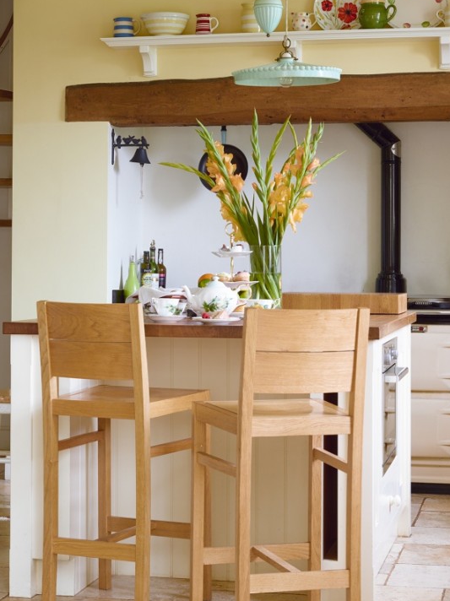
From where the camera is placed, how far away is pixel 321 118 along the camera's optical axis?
240 inches

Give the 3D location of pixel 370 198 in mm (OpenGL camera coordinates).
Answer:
(831, 583, -6663)

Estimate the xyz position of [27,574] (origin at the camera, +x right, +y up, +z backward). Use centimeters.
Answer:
(-67, -93, -395)

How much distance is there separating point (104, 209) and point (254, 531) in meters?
2.53

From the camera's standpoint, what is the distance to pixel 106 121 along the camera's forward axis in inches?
242

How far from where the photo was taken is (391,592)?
409 centimetres

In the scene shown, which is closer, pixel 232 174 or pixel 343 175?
pixel 232 174

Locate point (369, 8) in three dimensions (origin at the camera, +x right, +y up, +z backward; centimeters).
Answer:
(72, 146, -579)

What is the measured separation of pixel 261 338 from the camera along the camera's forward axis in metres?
3.36

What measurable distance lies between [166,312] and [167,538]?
2.64 ft

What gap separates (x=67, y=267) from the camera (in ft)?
20.3

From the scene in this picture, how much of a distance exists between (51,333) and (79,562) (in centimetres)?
88

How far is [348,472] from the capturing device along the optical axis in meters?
3.48

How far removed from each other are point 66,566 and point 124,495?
353 millimetres

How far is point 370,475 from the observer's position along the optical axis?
380cm

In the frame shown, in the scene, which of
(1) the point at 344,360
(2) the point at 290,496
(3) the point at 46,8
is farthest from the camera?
(3) the point at 46,8

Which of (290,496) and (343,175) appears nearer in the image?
(290,496)

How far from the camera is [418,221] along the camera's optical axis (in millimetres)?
6634

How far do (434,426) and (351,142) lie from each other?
1.74m

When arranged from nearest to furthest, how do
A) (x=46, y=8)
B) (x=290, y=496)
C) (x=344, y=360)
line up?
(x=344, y=360) < (x=290, y=496) < (x=46, y=8)

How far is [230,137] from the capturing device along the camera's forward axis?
268 inches

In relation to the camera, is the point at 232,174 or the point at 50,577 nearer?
the point at 50,577

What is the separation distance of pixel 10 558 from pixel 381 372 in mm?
1417
